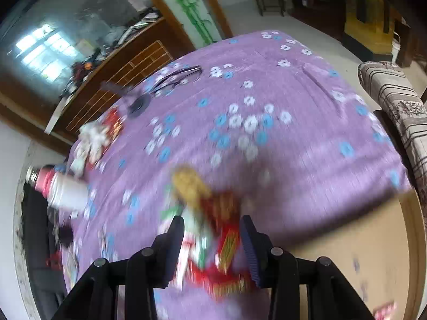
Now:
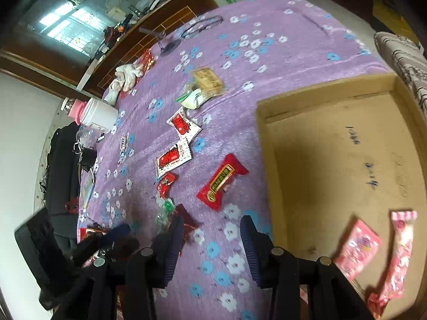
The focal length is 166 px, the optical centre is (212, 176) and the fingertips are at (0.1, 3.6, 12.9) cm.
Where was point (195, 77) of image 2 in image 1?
[176, 182]
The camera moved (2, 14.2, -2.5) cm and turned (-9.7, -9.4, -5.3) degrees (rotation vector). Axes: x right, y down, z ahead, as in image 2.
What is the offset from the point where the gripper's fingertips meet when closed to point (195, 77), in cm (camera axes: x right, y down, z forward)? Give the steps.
Same point in image 1: (176, 182)
Lens distortion: too large to triangulate
Estimated depth ~ 25.1 cm
Right of the camera ~ -2.9 cm
Down from the camera ~ -17.4 cm
Offset = (right, down, depth) - fingertips = (-2.9, -17.4, 25.1) - (0.1, 3.6, 12.9) = (-3.0, -21.0, 12.2) cm
Would the fingertips close on that exact spot? no
